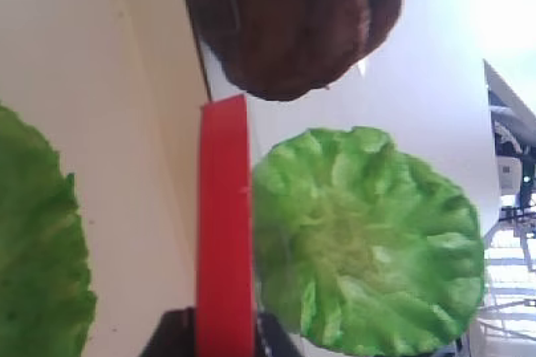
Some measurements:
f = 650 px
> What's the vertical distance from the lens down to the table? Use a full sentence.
The lens's height over the table is 7.4 in.
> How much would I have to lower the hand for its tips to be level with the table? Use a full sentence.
To bring its tips level with the table, the hand must descend 4.4 in.
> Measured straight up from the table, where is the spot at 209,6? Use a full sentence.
Measured up from the table, the spot at 209,6 is at 0.6 in.
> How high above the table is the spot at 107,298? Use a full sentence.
Relative to the table, the height of the spot at 107,298 is 0.0 in.
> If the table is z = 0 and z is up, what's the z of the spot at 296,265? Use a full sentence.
The spot at 296,265 is 0.7 in above the table.
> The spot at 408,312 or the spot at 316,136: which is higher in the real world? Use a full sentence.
The one that's higher is the spot at 408,312.
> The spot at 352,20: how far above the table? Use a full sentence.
The spot at 352,20 is 3.3 in above the table.
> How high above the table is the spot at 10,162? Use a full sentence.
Relative to the table, the height of the spot at 10,162 is 0.8 in.
